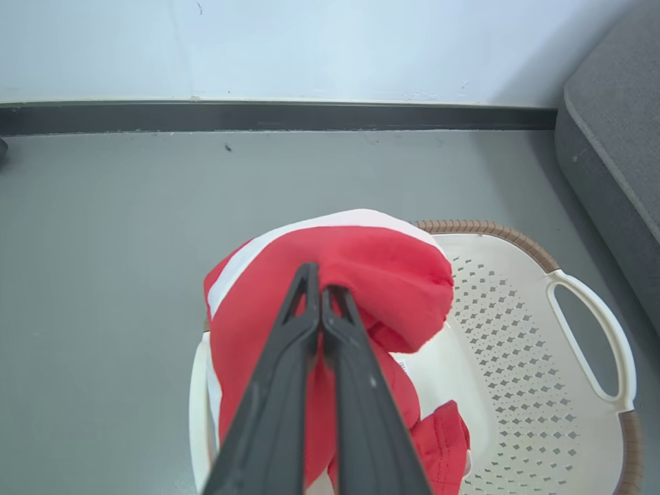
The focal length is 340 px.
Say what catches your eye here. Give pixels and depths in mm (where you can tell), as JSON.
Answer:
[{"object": "clothing", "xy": [383, 276]}, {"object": "dark baseboard", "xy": [260, 119], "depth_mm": 498}, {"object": "basket", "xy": [515, 385], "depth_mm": 333}]

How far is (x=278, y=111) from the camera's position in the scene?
0.496 meters

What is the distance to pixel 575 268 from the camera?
1.614ft

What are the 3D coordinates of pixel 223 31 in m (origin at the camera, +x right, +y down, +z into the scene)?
(-0.124, -0.254, 0.392)

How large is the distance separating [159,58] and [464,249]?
1.370ft

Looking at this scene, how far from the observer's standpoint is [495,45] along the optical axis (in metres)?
0.469

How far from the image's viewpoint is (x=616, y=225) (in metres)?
0.447

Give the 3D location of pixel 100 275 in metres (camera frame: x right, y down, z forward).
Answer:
(-0.265, 0.032, 0.369)

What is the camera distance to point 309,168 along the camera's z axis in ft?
1.625

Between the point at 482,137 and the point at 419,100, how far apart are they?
0.459 ft

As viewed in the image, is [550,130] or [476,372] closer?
[476,372]

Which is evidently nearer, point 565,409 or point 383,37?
point 565,409

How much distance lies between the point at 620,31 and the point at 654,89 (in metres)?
0.098

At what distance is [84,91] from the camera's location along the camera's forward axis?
41.7cm

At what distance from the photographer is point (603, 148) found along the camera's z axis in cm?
44.2

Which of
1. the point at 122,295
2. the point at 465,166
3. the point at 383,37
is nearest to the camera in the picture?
the point at 122,295

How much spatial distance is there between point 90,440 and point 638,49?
736 millimetres

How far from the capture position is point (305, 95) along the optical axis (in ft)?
1.601
